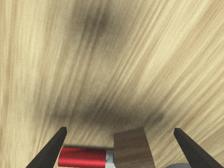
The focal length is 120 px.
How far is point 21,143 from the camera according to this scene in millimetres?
150

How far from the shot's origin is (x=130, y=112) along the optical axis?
12.8cm

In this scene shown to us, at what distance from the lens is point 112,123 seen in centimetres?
13.5

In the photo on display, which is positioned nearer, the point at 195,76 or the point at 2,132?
the point at 195,76

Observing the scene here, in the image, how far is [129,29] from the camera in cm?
9.1

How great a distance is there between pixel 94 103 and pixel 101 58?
0.159 ft

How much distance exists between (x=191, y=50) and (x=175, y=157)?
0.150 meters

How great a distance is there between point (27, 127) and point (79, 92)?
3.26 inches

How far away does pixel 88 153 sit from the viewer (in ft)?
0.465

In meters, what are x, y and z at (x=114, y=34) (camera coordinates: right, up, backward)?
(0.002, 0.040, -0.092)

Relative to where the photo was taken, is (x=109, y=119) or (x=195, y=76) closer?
(x=195, y=76)

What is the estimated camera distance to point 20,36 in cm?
9.3

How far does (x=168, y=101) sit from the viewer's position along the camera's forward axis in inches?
4.77

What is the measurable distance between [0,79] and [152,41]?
14.2 centimetres

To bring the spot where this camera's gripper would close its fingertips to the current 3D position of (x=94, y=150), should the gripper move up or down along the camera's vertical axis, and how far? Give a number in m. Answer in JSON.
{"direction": "down", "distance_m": 0.041}

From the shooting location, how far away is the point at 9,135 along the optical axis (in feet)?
0.469

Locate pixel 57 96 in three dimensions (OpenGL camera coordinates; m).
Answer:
(-0.055, -0.012, -0.118)

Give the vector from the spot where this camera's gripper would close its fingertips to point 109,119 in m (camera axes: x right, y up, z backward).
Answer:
(-0.011, 0.003, -0.023)

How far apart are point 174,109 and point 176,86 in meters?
0.029

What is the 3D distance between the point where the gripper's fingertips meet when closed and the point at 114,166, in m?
0.063

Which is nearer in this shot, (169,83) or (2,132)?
(169,83)

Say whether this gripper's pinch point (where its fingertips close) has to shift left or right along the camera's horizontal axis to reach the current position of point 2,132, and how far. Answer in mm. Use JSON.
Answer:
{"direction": "left", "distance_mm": 140}

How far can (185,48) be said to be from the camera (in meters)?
0.097

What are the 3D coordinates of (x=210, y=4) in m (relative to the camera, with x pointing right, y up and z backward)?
(0.071, 0.057, -0.083)

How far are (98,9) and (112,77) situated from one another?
5.5 centimetres
